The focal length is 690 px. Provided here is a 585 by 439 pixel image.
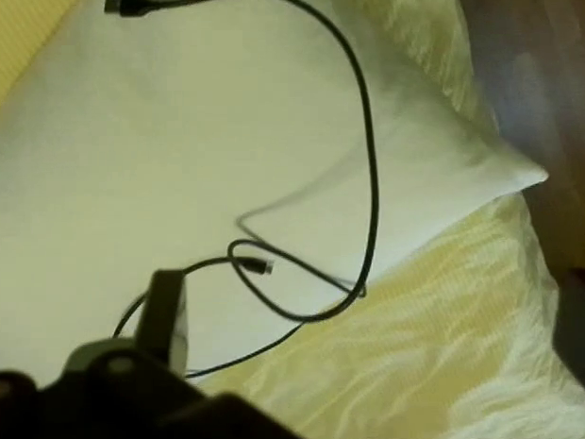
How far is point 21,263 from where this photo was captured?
2.013 feet

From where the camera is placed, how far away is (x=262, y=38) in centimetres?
49.9

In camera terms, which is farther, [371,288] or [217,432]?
[371,288]

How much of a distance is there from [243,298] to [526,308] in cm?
46.5

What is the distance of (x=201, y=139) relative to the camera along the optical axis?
544 millimetres

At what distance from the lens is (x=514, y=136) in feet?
5.957

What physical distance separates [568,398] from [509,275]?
0.316 m

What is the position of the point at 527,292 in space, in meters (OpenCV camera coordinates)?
(0.313, 0.097, 0.950)

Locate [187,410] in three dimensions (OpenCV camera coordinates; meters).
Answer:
(-0.015, 0.027, 0.097)

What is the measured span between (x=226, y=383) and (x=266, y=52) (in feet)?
2.187

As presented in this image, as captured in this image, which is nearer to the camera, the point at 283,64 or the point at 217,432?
the point at 217,432

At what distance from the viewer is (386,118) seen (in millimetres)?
557

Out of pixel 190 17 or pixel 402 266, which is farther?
pixel 402 266

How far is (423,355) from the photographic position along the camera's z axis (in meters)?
1.036

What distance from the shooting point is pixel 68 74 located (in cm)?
53.7

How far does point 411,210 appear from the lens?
2.037 feet

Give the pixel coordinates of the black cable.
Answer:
(374, 158)

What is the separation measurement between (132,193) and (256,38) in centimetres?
16.9
